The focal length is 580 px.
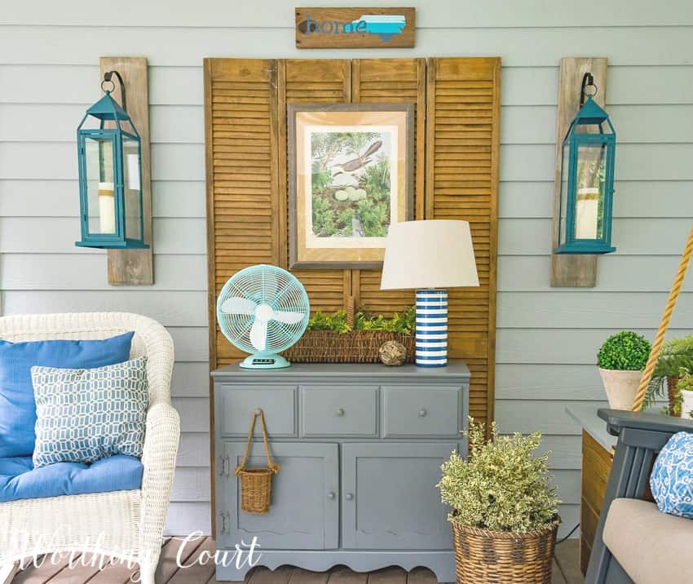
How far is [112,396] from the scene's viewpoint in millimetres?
2146

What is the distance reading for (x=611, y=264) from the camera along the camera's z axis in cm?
265

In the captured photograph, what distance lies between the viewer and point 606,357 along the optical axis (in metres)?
2.08

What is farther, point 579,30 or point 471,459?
point 579,30

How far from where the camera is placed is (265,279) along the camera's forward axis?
241cm

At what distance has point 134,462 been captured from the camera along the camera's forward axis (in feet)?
6.66

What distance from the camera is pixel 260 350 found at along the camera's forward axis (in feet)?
7.75

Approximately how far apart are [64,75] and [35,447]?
5.40 feet

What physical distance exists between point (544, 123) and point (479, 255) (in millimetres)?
659

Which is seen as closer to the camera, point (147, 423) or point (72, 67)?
point (147, 423)

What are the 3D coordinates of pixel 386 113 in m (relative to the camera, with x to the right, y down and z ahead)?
(0.18, -0.80, 2.61)

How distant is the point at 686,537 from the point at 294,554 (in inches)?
57.3

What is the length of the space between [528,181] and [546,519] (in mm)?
1436

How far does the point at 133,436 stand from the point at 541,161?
6.79 feet

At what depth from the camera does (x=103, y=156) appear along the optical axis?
2.45 meters

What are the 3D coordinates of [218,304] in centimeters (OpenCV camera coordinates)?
(-52, 5, 235)

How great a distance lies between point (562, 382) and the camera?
105 inches

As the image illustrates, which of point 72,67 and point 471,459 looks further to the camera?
point 72,67

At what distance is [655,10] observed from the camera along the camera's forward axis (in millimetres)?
2570

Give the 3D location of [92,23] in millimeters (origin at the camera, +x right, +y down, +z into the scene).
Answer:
(-1149, -1215, 2623)

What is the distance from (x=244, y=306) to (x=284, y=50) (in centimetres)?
119
